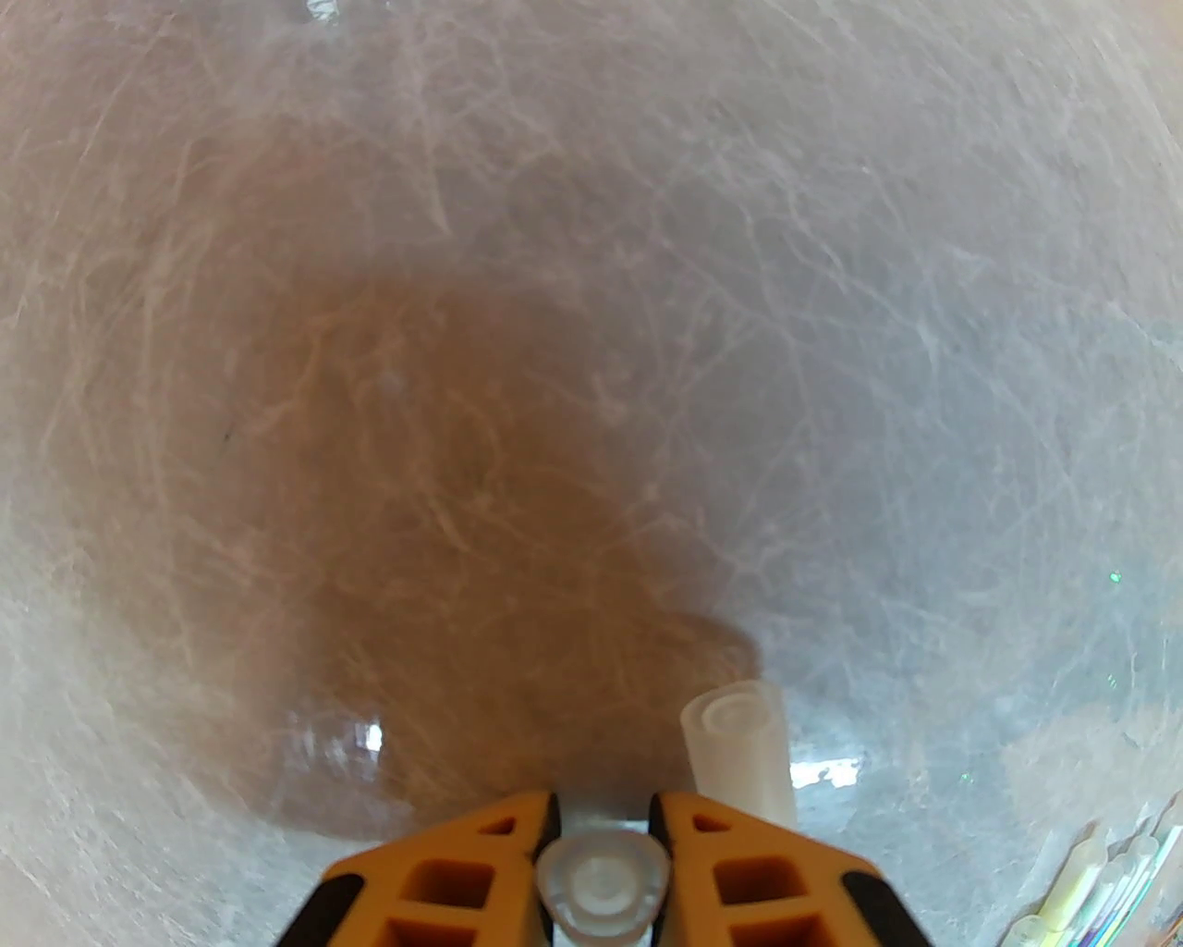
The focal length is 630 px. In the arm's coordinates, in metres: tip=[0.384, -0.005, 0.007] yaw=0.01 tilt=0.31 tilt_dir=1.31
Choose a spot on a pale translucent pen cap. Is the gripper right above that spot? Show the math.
Pale translucent pen cap: pixel (733, 728)
Where the gripper would land: (557, 785)
Offset right in the image ≈ 0.026 m
Offset up in the image ≈ 0.012 m
Image right, in the arm's axes = (cos(yaw), sin(yaw)) = (cos(0.01), sin(0.01)) = (1.000, 0.010)
Image up, in the arm's axes = (-sin(yaw), cos(yaw)) = (-0.010, 1.000)
Move = offset right * image right + offset up * image up = 0.026 * (1.000, 0.010) + 0.012 * (-0.010, 1.000) = (0.026, 0.012) m
New position = tip + move = (0.384, -0.005) + (0.026, 0.012) = (0.410, 0.007) m
Distance to move = sqrt(0.026^2 + 0.012^2) = 0.029 m
Lined up (within 0.02 m)? 0.029 >= 0.02, so no
